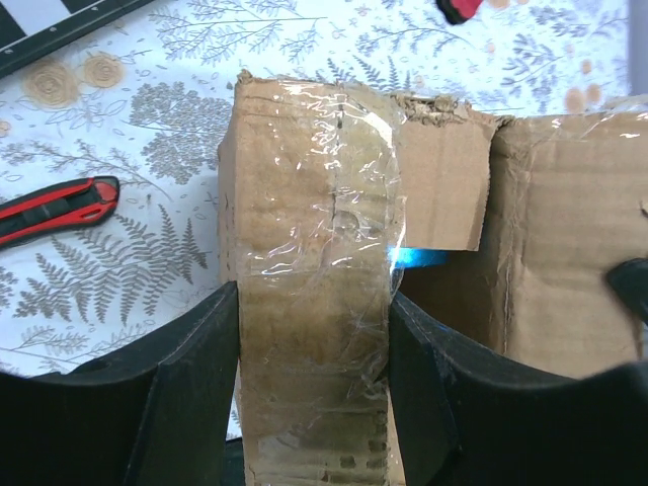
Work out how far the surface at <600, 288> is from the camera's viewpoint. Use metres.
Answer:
0.156
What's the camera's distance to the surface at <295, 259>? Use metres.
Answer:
0.130
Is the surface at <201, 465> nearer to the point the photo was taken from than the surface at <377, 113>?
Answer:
Yes
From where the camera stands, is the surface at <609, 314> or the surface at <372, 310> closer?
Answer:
surface at <372, 310>
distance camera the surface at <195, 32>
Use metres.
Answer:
0.356
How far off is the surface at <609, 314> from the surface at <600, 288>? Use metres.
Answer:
0.012
